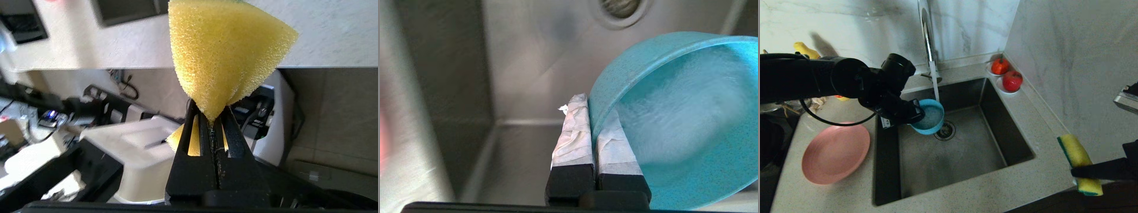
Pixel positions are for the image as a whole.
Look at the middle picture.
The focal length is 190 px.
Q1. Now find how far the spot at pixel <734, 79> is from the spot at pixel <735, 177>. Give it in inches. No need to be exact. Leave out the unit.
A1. 3

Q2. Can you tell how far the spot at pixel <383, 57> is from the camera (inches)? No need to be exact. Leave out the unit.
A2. 5

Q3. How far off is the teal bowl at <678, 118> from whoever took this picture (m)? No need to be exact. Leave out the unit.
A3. 0.17

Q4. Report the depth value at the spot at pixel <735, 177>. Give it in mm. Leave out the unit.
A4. 151

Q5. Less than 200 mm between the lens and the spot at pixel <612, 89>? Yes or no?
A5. yes

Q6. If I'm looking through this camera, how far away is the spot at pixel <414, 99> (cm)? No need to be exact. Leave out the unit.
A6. 15

